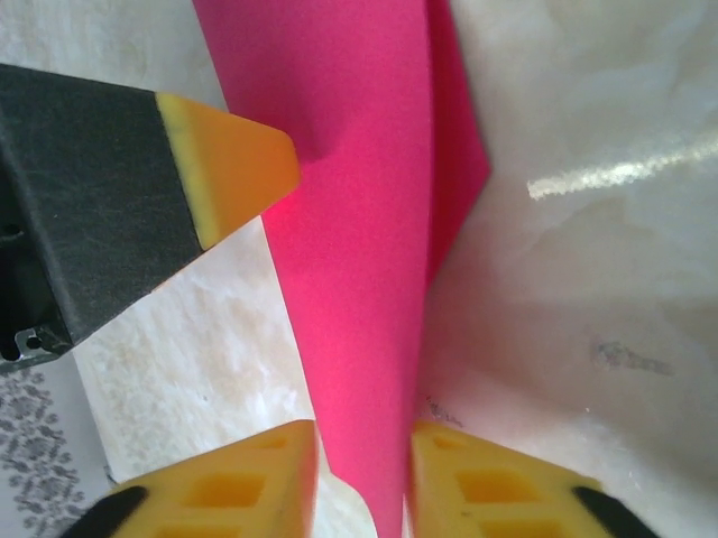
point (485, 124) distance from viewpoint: 9.2 centimetres
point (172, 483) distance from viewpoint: 6.5 centimetres
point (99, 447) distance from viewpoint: 59.9 centimetres
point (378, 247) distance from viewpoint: 12.1 centimetres
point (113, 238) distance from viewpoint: 8.2 centimetres
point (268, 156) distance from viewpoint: 11.2 centimetres
